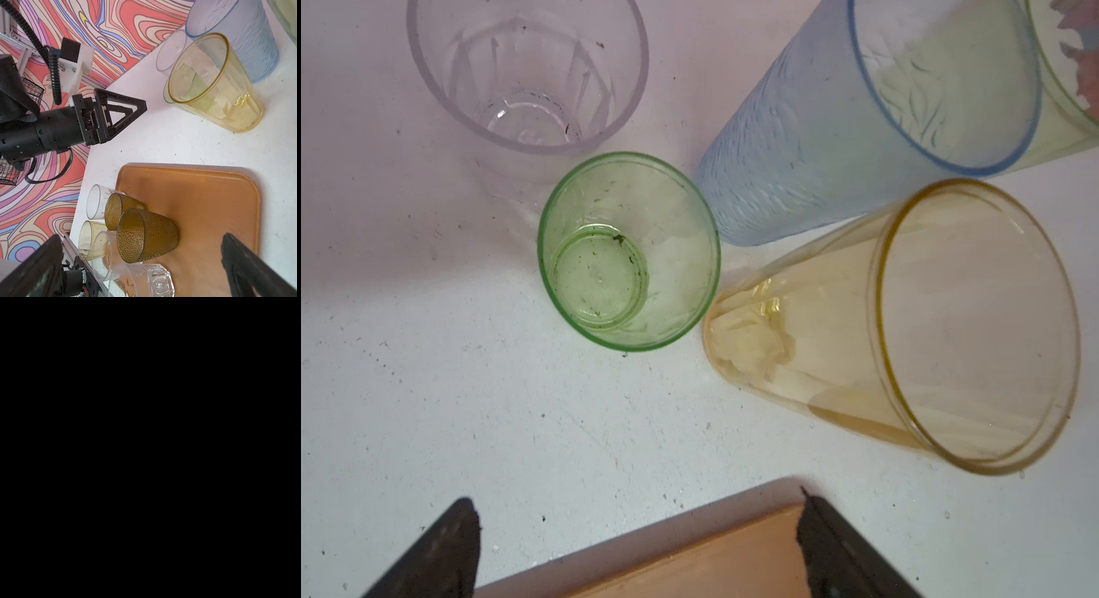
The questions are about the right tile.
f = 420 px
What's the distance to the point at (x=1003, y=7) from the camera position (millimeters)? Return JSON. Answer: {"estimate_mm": 165}
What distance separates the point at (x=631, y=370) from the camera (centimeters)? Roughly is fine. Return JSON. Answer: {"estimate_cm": 23}
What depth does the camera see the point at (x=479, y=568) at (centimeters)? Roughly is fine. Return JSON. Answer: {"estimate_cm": 19}
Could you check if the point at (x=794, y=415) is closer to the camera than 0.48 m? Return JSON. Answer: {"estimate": true}
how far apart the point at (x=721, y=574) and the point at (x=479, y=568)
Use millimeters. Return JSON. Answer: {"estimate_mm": 127}
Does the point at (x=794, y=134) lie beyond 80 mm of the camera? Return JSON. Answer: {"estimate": true}
